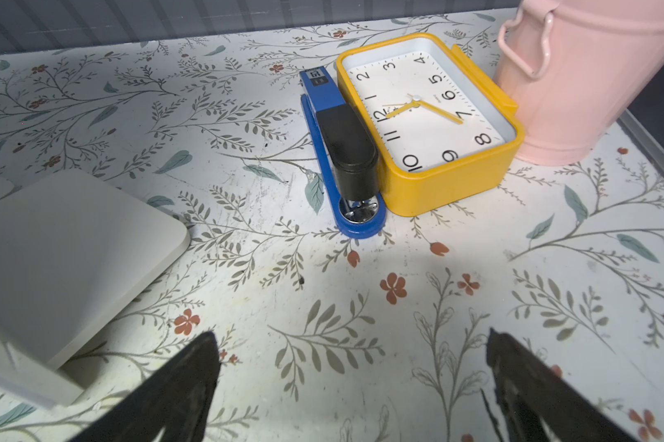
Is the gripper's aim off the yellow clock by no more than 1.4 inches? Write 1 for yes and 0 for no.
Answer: 0
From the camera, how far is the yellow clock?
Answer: The depth is 8.3 inches.
